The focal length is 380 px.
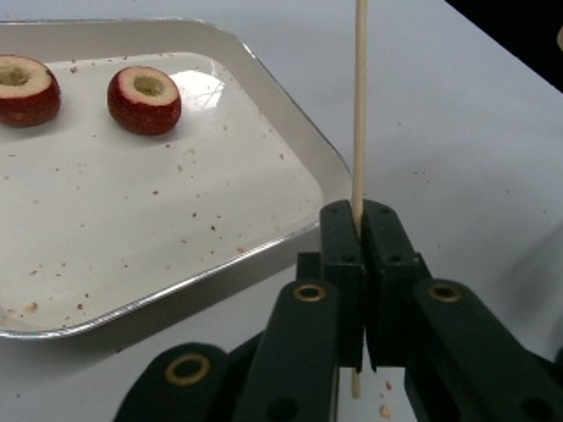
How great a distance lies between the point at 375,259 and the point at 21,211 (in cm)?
13.3

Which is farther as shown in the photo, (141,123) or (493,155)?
(493,155)

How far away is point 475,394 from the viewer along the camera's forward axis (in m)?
0.05

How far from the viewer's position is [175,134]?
0.614 ft

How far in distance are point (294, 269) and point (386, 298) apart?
0.304 feet

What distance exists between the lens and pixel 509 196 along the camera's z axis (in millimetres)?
235

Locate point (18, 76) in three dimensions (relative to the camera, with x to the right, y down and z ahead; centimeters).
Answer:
(-10.8, -5.6, 16.7)

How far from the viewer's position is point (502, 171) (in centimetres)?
25.0

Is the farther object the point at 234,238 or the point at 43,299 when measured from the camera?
the point at 234,238

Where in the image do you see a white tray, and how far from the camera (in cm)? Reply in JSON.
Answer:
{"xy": [118, 218], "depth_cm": 15.4}

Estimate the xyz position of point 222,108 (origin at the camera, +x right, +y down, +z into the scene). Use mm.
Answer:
(-31, -55, 208)

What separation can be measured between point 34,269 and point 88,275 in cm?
1.7

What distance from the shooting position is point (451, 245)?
19.5 centimetres

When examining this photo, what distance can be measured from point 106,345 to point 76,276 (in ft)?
0.09

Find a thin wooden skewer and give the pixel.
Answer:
(361, 97)

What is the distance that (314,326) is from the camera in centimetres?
6.2

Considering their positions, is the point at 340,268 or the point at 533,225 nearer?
the point at 340,268

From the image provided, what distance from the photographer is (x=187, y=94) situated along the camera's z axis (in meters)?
0.21

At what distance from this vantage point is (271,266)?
0.529ft
